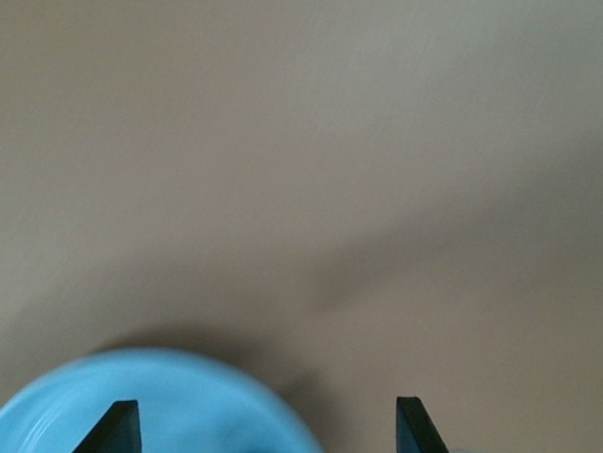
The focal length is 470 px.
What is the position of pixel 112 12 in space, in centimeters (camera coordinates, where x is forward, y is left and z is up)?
(23.8, 9.6, 10.8)

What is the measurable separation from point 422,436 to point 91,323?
19.6cm

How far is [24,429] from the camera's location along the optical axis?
0.241 meters

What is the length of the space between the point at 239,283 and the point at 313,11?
144mm

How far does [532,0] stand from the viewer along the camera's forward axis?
0.237 meters

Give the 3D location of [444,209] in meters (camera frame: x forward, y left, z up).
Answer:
(0.247, -0.075, 0.009)

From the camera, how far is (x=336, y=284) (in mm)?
250

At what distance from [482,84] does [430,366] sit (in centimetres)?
15.1

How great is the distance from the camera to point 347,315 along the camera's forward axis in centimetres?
25.2

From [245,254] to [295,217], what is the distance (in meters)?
0.033

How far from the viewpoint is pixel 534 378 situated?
256 millimetres

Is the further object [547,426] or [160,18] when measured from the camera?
[547,426]

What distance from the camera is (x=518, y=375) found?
0.255 meters

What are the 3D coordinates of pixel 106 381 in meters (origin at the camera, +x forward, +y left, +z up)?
(0.242, 0.103, -0.082)

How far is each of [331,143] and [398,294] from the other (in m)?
0.087

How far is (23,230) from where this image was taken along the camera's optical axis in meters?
0.248

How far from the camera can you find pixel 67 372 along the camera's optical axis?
227mm

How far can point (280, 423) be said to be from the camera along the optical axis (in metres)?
0.249

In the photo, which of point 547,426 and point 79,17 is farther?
point 547,426
